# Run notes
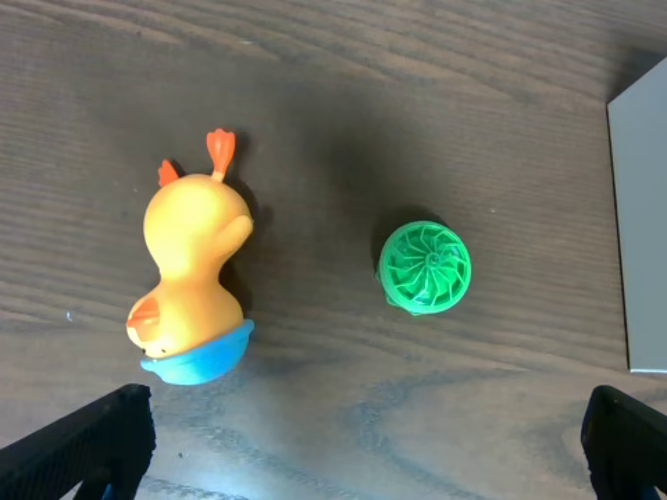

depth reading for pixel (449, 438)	250 mm
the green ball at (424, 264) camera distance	241 mm
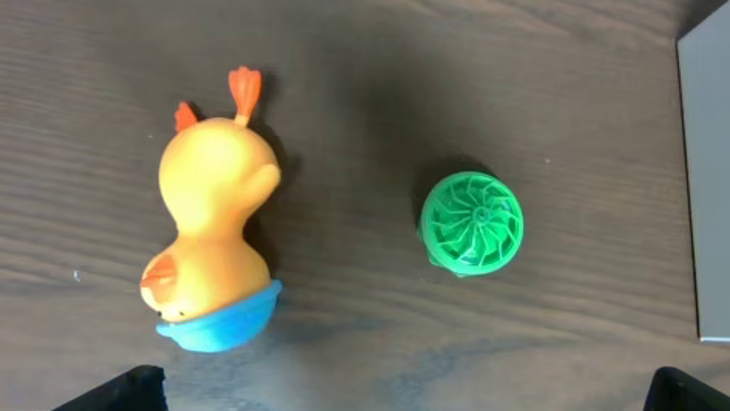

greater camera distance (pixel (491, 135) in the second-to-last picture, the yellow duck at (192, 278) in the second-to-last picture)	pixel (491, 135) in the second-to-last picture
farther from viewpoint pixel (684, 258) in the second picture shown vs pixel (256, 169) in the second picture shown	pixel (684, 258) in the second picture shown
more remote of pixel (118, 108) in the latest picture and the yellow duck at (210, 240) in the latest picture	pixel (118, 108) in the latest picture
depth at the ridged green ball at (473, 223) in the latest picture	240 mm
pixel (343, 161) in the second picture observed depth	273 mm
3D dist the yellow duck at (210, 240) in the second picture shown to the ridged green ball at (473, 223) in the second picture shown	120 mm
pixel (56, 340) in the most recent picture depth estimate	242 mm
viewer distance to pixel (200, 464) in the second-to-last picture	238 mm
